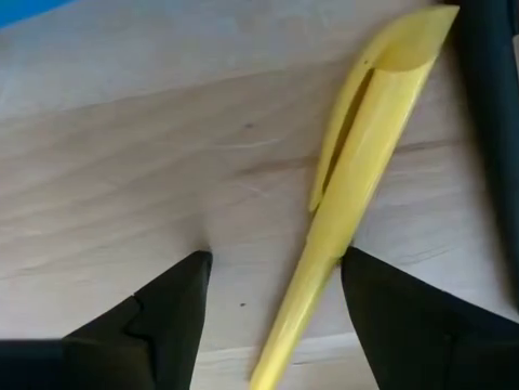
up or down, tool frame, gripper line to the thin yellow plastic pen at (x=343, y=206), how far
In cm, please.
2 up
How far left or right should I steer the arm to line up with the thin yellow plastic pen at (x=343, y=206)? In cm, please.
2 right
